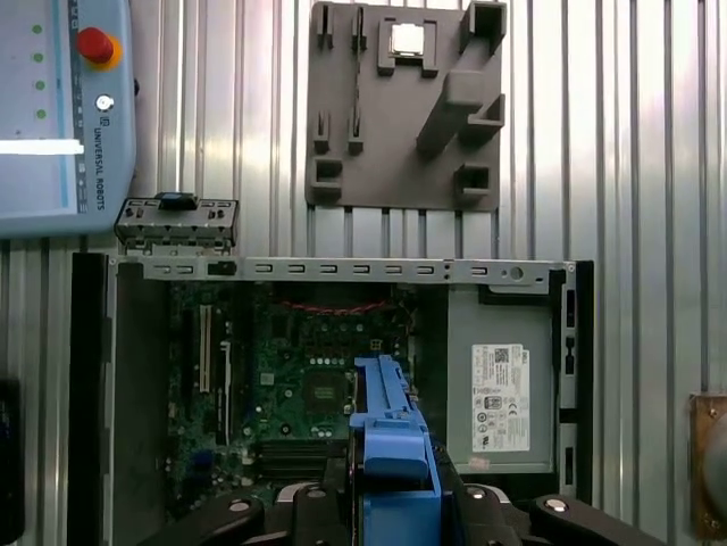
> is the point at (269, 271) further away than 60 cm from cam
No
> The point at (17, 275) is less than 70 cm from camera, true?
Yes
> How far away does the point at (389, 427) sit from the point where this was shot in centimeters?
13.4 cm
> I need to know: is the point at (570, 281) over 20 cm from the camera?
Yes
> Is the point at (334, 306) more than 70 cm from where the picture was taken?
No
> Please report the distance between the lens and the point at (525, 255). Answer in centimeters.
48.7 cm
